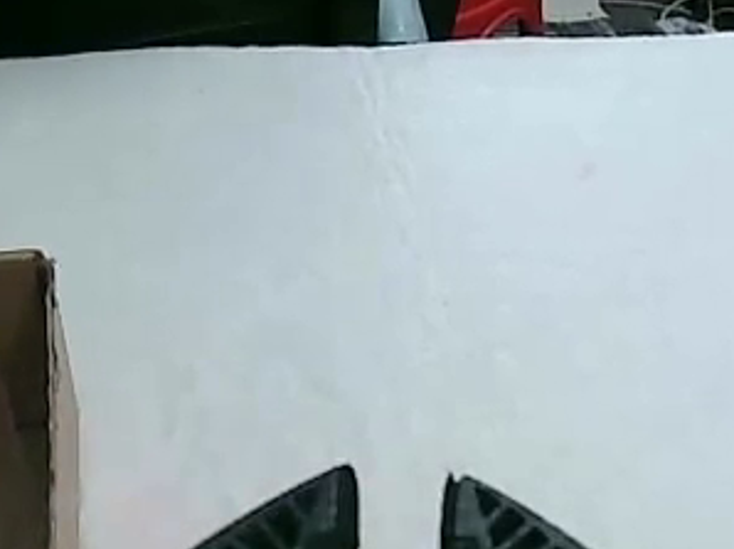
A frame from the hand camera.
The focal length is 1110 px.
From the camera's point of view, is the spot at pixel (149, 55) or the spot at pixel (483, 308) farther away? Reply in plain English.
Answer: The spot at pixel (149, 55) is the farther one.
Checking: how far is the spot at pixel (311, 107) from my camera right now (millimeters)? Reply in plain English.
Answer: Estimated at 440 millimeters.
How far into the scene is the spot at pixel (621, 215), counting from the camera (millimeters)? Reply in plain English.
Answer: Roughly 385 millimeters.
how much deeper in the frame is the spot at pixel (97, 23) than the spot at pixel (708, 203)
Measure in millimeters. Reply in plain English.
Answer: 252 millimeters.
Tell me the distance from the camera to the spot at pixel (277, 25). Measure in millimeters. Reply in plain English.
Answer: Maybe 671 millimeters.
